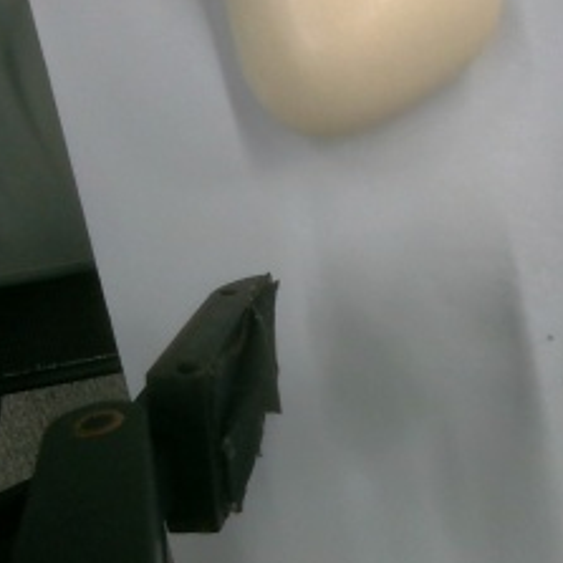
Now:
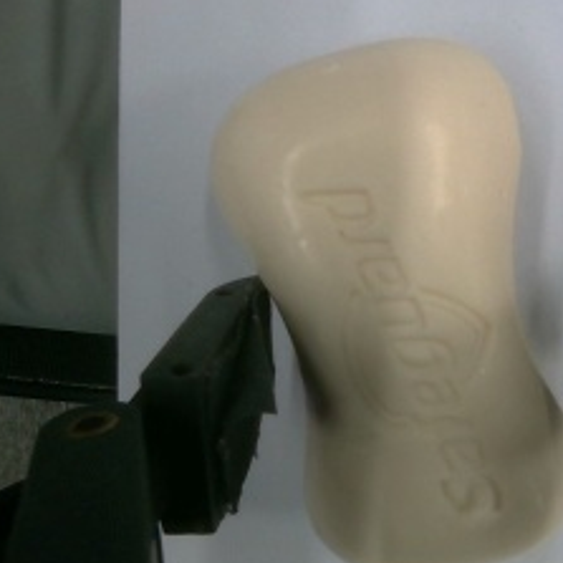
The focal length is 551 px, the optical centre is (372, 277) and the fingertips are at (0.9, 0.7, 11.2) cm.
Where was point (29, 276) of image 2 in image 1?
out of view
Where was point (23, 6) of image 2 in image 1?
out of view
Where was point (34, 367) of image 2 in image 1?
[27, 357]
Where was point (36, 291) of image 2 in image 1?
out of view
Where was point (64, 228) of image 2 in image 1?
[3, 119]
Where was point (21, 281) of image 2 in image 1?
out of view
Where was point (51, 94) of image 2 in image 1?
out of view
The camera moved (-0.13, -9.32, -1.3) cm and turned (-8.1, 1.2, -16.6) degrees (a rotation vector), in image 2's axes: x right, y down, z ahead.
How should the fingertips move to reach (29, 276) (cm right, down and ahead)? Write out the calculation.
In image 1: out of view, so can't triangulate
Depth ≈ 18.9 cm
Right of the camera = (x - centre x) × depth / focal length = (29 - 372) × 18.9 / 551 = -11.8 cm
Down from the camera = (y - centre y) × depth / focal length = (276 - 277) × 18.9 / 551 = 0.0 cm
From the fingertips = (right, down, depth) - fingertips = (-11.8, 0.0, 18.9) - (0.9, 0.7, 11.2) = (-12.7, -0.7, 7.7) cm
Is that point where the fingertips would close? no
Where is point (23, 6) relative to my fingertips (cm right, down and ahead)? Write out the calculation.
In image 1: out of view, so can't triangulate
Depth ≈ 16.0 cm
Right of the camera = (x - centre x) × depth / focal length = (23 - 372) × 16.0 / 551 = -10.1 cm
Down from the camera = (y - centre y) × depth / focal length = (6 - 277) × 16.0 / 551 = -7.9 cm
From the fingertips = (right, down, depth) - fingertips = (-10.1, -7.9, 16.0) - (0.9, 0.7, 11.2) = (-11.0, -8.6, 4.8) cm
Is that point where the fingertips would close? no
